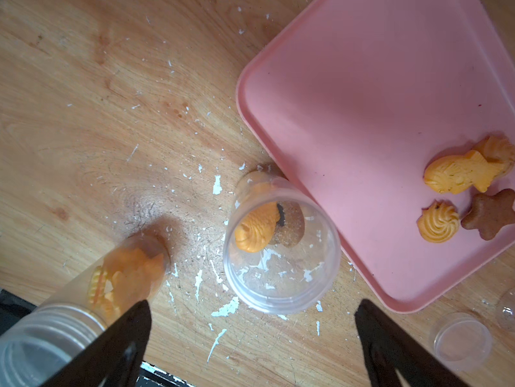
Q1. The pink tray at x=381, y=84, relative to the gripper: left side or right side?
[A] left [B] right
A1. B

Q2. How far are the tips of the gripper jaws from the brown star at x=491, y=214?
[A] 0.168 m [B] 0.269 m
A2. B

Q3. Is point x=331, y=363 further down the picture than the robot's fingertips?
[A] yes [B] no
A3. A

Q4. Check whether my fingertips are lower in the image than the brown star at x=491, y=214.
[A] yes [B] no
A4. A

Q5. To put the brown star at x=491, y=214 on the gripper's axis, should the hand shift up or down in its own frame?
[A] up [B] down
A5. B

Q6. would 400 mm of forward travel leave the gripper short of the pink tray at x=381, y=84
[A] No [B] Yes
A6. A

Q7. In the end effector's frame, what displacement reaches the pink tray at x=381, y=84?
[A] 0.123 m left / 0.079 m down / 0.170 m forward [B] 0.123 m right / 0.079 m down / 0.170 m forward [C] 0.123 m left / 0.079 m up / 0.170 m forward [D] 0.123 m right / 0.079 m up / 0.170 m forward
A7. D

